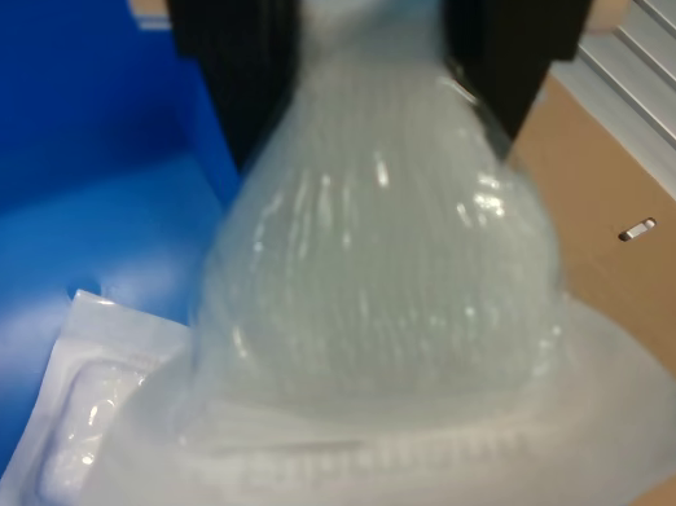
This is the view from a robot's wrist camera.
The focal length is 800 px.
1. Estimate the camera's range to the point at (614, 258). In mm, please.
It's about 370 millimeters away.
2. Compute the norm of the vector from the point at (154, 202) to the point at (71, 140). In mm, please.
~38 millimeters
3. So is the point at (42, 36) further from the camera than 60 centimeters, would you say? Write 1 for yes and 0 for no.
0
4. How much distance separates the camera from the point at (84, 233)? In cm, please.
About 30.2 centimeters from the camera.
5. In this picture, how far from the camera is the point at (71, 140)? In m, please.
Roughly 0.307 meters.
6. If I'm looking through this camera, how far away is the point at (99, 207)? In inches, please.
It's about 12.2 inches away.
